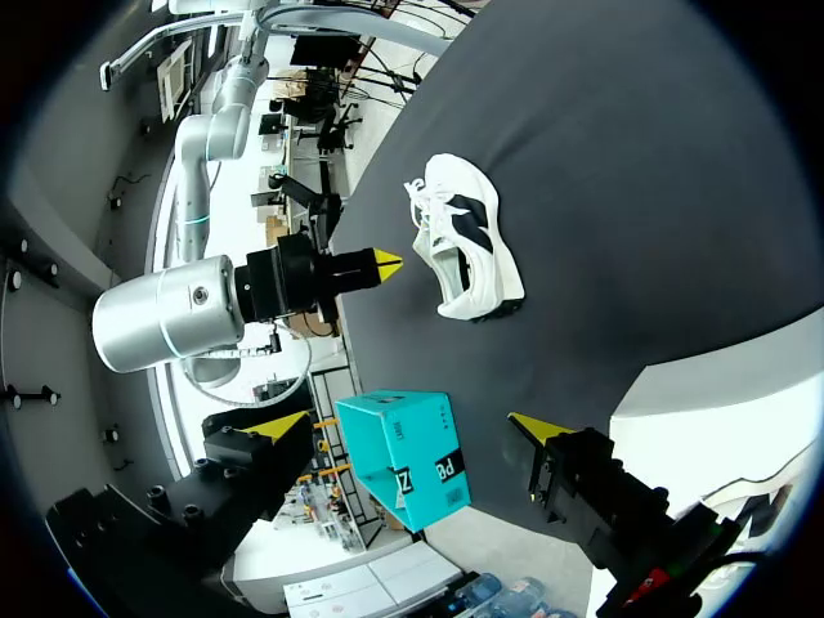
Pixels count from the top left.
In the wrist camera image, which vertical direction is the teal box at (406,456) from the table shoe at (466,237)? Reply with down or up.
down

Is the table shoe at (466,237) narrow enough to fit in the gripper, which opens to 60 mm?
no

